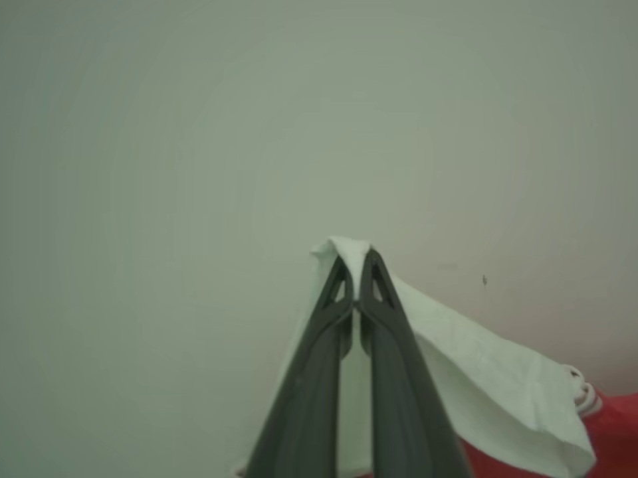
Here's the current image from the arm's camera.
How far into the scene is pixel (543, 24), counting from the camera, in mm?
Roughly 268 mm from the viewpoint.
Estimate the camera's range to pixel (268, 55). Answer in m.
Approximately 0.26 m.
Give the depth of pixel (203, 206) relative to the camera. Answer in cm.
22 cm.
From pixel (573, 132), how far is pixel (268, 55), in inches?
Close to 10 in.
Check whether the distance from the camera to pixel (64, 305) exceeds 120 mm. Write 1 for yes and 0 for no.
1
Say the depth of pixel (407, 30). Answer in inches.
It's roughly 11 in from the lens.
